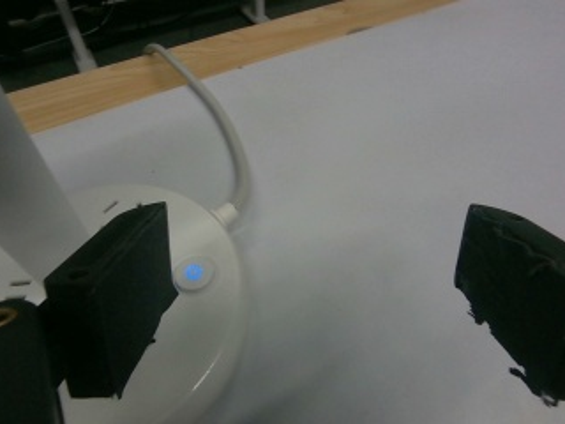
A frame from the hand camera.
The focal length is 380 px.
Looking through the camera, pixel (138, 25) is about 1632 mm away.
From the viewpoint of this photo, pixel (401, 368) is 158 mm away.
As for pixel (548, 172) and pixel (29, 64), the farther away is pixel (29, 64).
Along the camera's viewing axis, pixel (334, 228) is 203 mm out.
